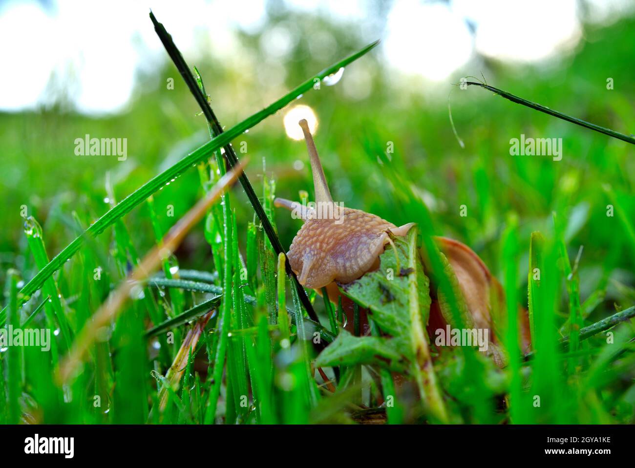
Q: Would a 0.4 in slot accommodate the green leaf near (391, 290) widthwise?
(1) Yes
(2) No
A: 2
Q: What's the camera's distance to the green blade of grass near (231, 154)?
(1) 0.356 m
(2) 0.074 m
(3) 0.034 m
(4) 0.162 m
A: 4
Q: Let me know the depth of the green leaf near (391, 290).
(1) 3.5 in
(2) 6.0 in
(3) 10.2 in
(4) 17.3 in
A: 2
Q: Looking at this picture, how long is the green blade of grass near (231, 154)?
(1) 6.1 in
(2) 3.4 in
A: 2
